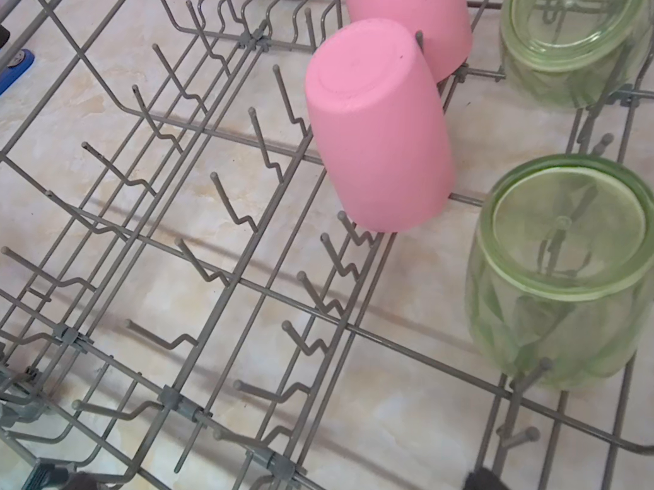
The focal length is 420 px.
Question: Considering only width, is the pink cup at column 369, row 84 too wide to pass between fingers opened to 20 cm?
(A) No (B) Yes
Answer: A

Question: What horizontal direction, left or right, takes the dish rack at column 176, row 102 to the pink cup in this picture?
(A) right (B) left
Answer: A

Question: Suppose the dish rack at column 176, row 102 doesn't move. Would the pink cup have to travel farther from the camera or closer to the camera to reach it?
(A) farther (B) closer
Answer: A

